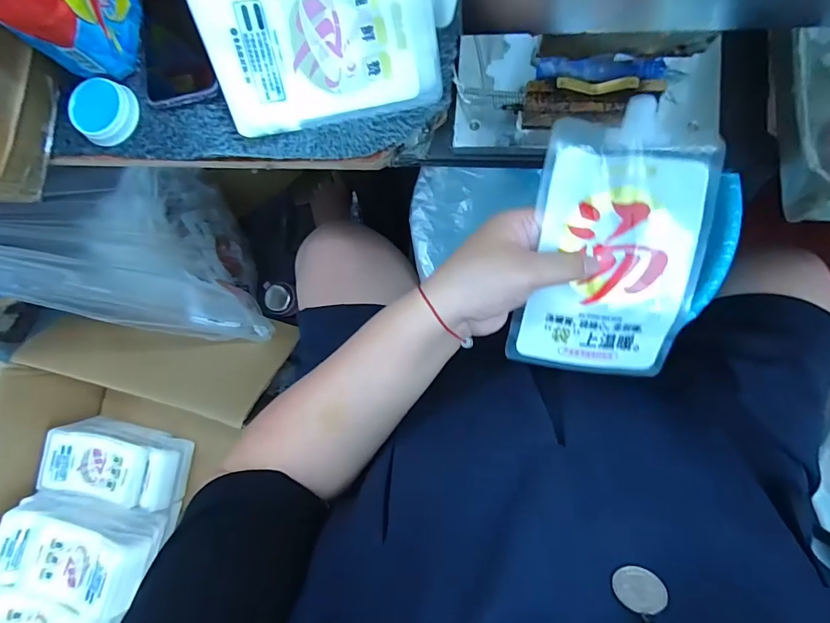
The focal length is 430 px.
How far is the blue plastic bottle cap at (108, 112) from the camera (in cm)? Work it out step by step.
Edges: (67, 112), (140, 112)
Real size ≈ 7.1 cm
Size in pixels = 140 − 67 = 73 px
Distance = focal length × real size / size in pixels = 430 × 7.1 / 73 = 41.8 cm
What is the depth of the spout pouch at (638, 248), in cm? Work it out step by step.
Edges: (650, 95), (592, 370)
Real size ≈ 21.1 cm
Size in pixels = √((650 − 592)² + (370 − 95)²) = 281 px
Distance = focal length × real size / size in pixels = 430 × 21.1 / 281 = 32.3 cm
